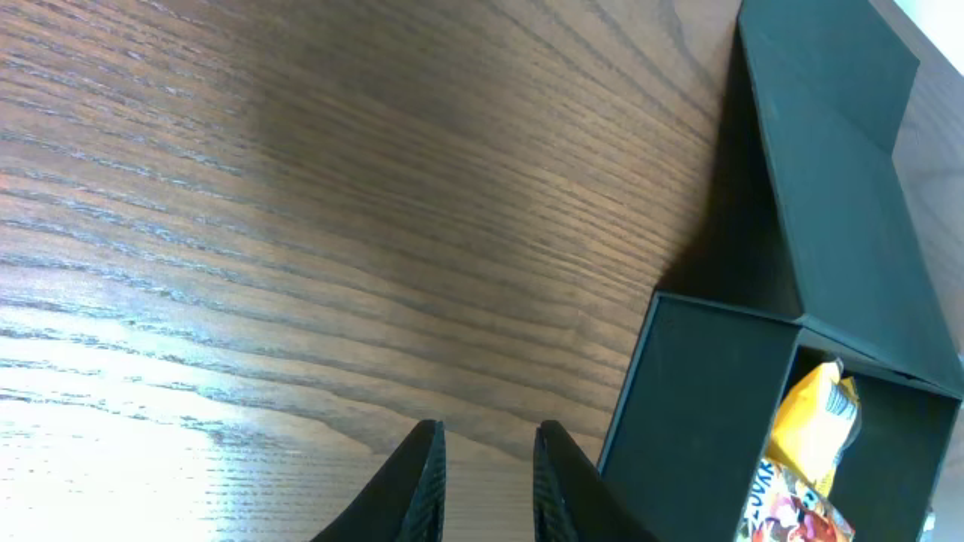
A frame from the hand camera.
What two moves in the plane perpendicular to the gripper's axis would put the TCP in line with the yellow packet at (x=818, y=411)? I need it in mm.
right 193mm / down 125mm
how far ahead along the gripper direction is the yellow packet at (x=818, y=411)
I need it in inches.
5.8in
